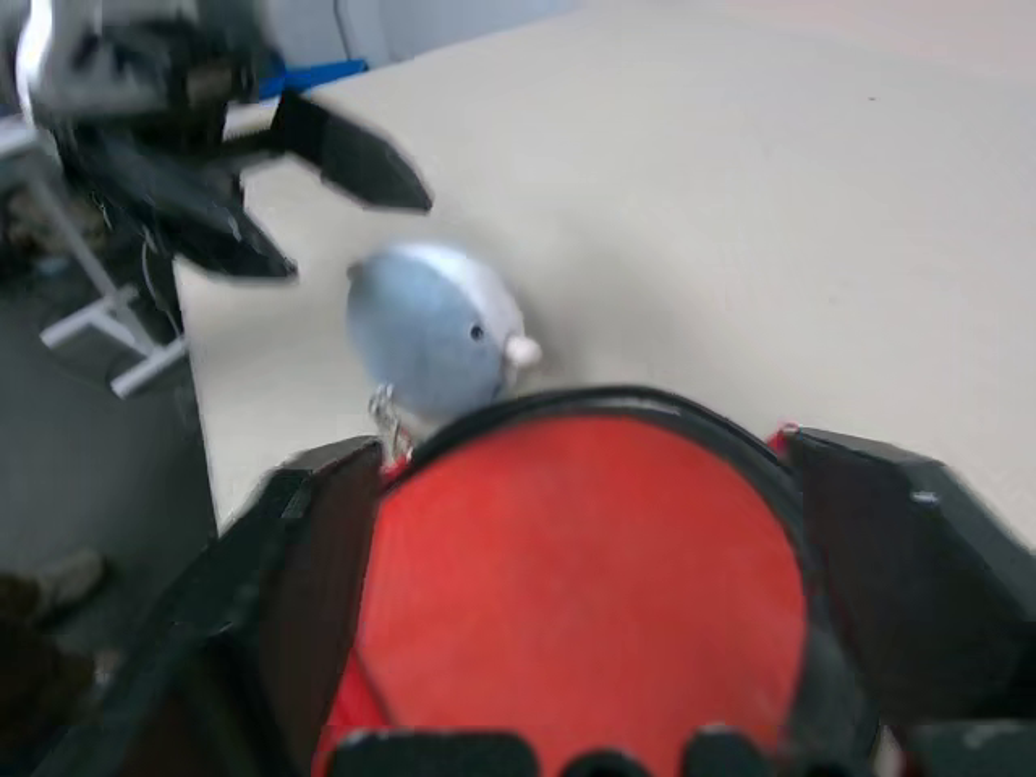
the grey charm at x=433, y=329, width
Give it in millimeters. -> 66 mm
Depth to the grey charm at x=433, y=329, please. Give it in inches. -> 9.7 in
